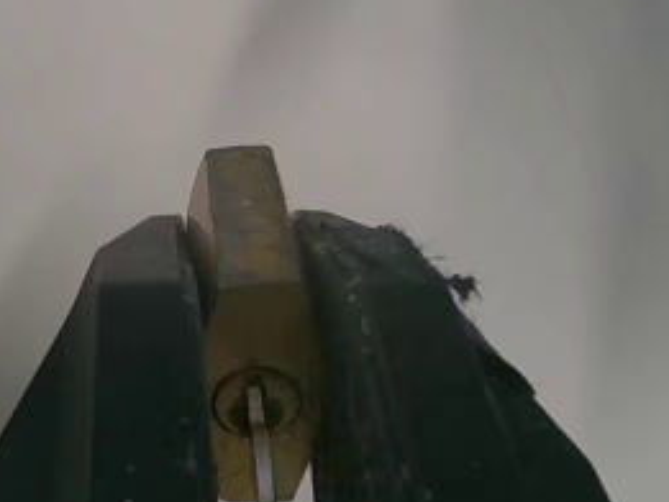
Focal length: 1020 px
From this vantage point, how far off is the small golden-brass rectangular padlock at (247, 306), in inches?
3.3 in
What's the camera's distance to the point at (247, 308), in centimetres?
8.5 cm
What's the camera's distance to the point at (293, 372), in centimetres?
8.8 cm
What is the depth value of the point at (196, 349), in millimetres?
74 mm
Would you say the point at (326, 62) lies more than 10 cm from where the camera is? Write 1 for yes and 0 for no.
1
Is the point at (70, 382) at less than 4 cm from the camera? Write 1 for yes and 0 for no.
0
